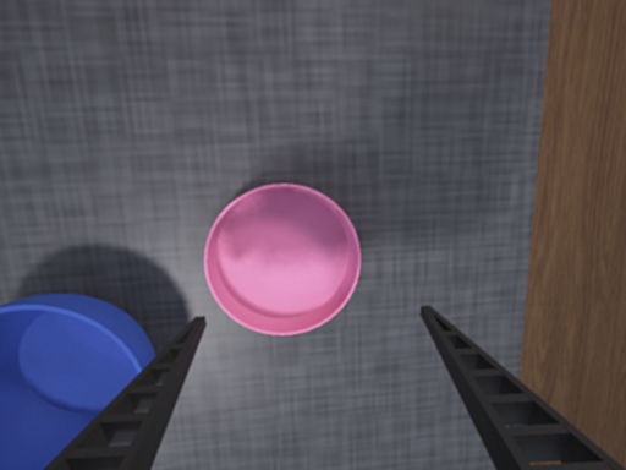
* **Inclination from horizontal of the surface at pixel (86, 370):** 0°
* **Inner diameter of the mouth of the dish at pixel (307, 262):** 7.8 cm
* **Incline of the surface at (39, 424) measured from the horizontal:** 60°
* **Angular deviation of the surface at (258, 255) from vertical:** 90°
